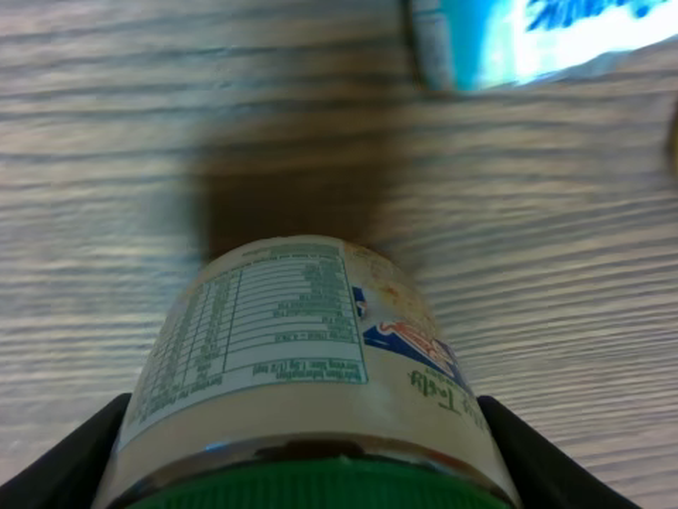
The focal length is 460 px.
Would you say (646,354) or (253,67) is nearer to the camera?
(253,67)

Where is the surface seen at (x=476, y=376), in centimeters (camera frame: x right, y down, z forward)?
(4.5, 4.0, 15.2)

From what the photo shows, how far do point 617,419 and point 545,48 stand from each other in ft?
0.457

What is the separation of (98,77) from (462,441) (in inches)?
4.20

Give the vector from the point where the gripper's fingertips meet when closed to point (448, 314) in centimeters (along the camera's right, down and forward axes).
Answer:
(3.7, -1.6, 4.5)

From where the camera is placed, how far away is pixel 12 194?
0.115 m

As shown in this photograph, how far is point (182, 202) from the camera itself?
119mm

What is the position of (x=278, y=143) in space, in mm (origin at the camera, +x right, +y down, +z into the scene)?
(-15, -28, 113)

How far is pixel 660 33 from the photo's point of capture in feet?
0.276

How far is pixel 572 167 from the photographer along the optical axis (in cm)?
12.0

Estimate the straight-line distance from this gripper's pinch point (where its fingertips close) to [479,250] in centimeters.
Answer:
6.7

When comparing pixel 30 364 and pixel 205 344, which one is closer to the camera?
pixel 205 344

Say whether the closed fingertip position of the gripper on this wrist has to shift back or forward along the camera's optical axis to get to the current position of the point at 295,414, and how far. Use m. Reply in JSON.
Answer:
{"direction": "back", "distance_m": 0.036}

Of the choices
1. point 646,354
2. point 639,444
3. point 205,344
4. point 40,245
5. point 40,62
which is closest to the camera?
point 205,344

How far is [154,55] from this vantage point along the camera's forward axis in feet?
0.335

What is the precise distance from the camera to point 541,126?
0.377ft

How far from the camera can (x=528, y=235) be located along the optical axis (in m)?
0.129

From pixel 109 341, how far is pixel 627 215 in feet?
0.507

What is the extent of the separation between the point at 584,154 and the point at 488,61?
0.051 m

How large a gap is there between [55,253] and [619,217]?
0.511ft

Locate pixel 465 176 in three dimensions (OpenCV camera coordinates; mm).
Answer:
(33, -20, 120)

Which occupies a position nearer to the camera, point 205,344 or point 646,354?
point 205,344

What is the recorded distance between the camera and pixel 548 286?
0.137 meters

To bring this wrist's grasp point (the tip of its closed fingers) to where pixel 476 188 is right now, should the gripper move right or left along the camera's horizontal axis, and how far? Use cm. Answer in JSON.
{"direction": "right", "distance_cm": 4.1}

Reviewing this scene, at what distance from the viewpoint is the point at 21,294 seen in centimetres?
12.9

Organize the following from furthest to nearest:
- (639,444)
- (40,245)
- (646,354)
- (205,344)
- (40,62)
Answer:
(639,444), (646,354), (40,245), (40,62), (205,344)

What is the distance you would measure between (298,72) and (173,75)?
2.9 cm
